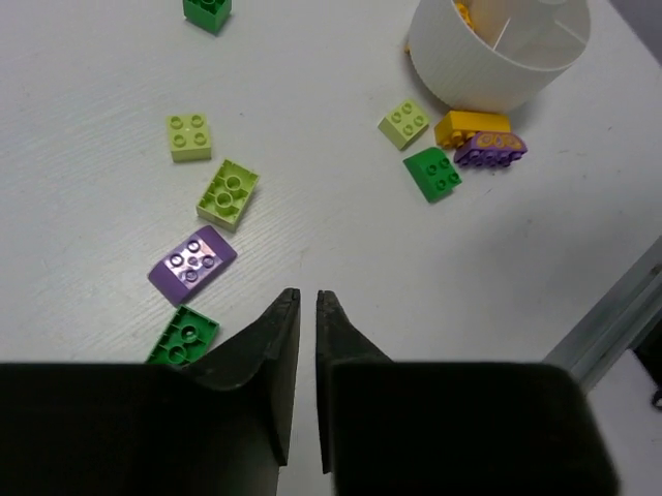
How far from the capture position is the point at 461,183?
1.316 feet

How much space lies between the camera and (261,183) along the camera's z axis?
0.350 m

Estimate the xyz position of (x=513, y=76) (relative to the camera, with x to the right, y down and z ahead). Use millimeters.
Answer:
(162, -149, 343)

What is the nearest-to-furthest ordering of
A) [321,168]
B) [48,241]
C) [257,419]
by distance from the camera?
1. [257,419]
2. [48,241]
3. [321,168]

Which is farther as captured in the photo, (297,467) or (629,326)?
(629,326)

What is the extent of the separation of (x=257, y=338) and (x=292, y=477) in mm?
253

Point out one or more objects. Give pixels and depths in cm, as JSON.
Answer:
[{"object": "metal rail", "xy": [611, 315], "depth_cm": 41.0}, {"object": "purple brick", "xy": [192, 266], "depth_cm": 30.1}, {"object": "green brick", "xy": [182, 336], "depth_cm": 29.0}, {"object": "white divided bowl", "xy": [486, 79], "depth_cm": 35.2}]

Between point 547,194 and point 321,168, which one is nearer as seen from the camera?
point 321,168

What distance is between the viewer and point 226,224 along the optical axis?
0.321 meters

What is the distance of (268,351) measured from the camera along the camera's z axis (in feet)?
0.293

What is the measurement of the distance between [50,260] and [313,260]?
19.9 cm

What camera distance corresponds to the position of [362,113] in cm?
39.2

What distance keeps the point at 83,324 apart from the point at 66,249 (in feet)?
0.191

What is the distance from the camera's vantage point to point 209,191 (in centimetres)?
31.7

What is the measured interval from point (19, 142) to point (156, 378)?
361 millimetres

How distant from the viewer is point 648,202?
459mm

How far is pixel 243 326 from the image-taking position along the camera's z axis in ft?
1.045

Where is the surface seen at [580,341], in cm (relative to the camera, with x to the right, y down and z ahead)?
(25.2, 8.8, 39.3)
